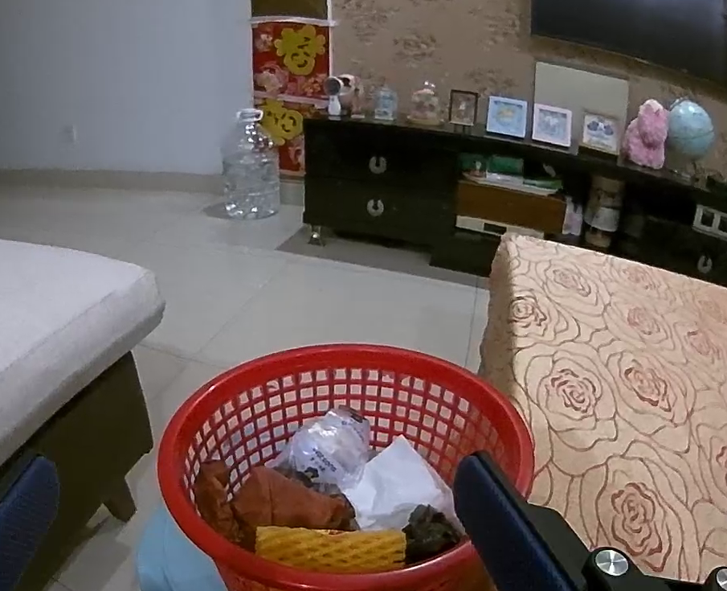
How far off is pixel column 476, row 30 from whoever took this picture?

5.4 feet.

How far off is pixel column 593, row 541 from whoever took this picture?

0.9 feet.

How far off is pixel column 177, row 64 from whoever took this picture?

6.5 feet.

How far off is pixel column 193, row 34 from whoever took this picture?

6.3 feet.

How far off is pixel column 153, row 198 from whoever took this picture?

7.0 feet.

